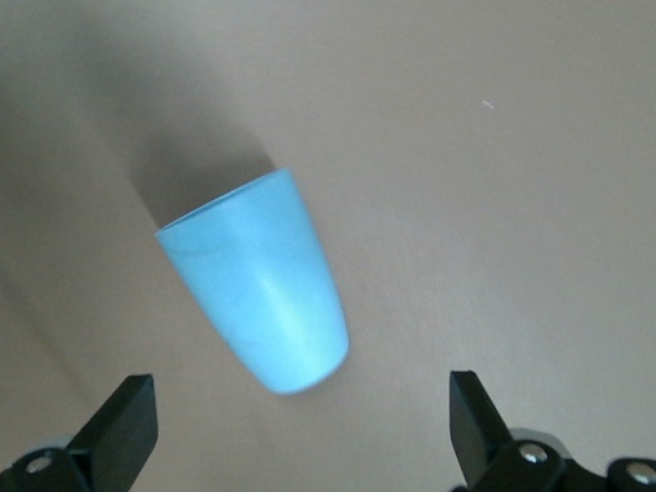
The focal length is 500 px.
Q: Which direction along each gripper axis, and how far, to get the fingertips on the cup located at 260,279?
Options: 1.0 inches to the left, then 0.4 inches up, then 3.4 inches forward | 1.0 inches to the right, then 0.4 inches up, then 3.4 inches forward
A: 1.0 inches to the left, then 0.4 inches up, then 3.4 inches forward
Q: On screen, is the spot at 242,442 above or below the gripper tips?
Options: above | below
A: below
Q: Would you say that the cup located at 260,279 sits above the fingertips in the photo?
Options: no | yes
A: yes
